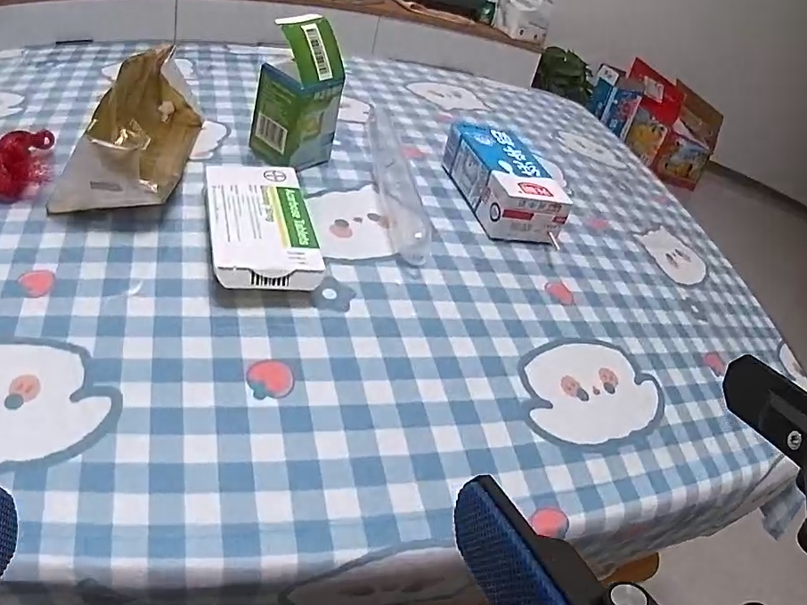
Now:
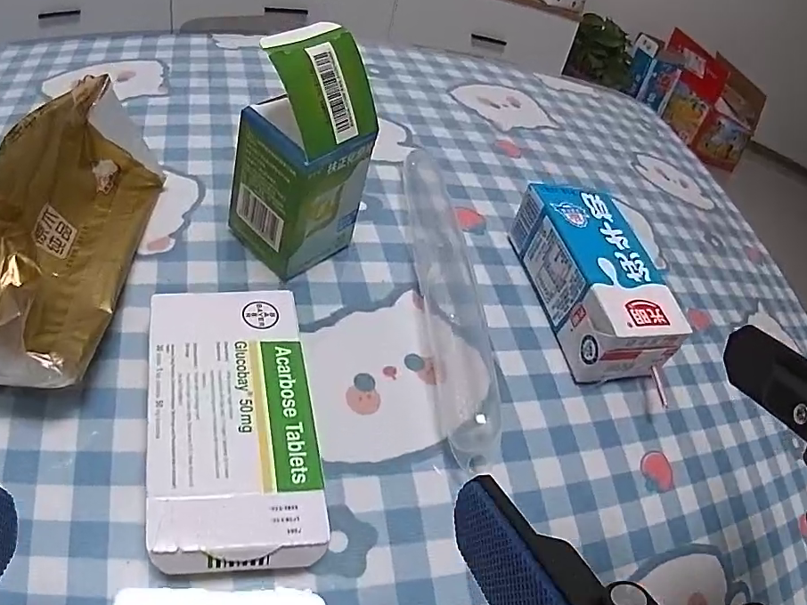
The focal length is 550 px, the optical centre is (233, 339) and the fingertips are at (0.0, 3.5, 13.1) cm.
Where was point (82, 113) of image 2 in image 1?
[158, 66]
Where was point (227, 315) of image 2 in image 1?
[254, 175]
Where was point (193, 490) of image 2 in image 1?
[241, 242]
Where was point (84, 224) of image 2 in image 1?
[155, 136]
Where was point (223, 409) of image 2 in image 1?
[256, 211]
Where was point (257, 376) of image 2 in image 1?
[275, 200]
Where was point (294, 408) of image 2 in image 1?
[298, 214]
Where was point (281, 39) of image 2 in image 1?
[285, 19]
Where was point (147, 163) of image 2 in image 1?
[194, 108]
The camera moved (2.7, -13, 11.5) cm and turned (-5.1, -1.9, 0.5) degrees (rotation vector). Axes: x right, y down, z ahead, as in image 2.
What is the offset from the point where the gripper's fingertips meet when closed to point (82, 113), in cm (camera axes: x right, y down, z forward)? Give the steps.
Same point in image 1: (158, 66)
Lens distortion: too large to triangulate
Estimated depth ≈ 24.6 cm
Right of the camera ≈ -7.4 cm
Down from the camera ≈ -11.1 cm
From the fingertips = (right, down, depth) - fingertips = (-7.4, -11.1, 24.6) - (0.0, 3.5, 13.1) = (-7.4, -14.6, 11.5) cm
Between the fingers? no
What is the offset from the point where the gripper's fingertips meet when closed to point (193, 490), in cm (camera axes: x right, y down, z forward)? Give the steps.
Same point in image 1: (241, 242)
Lens distortion: small
Corrected for the turn = (241, 242) rotated by (5.1, 1.9, -0.5) degrees = (259, 190)
Shift in y = 190 - 490 = -300 px
Pixels from centre = 190 - 339 = -149 px
Depth = (focal length * move down - pixels from centre * move ahead) / shift = (550 * (-13) - (-149) * 11.5) / (-300) = (-7150 - (-1713.5)) / (-300) = -5436.5 / (-300) = 18.1 cm
Right of the camera = (x - centre x) * depth / focal length = (193 - 233) * 18.1 / 550 = -1.3 cm
Down from the camera = (y - centre y) * depth / focal length = (490 - 339) * 18.1 / 550 = 5.0 cm
From the fingertips = (right, down, depth) - fingertips = (-1.3, 5.0, 18.1) - (0.0, 3.5, 13.1) = (-1.3, 1.5, 5.0) cm
Between the fingers? no
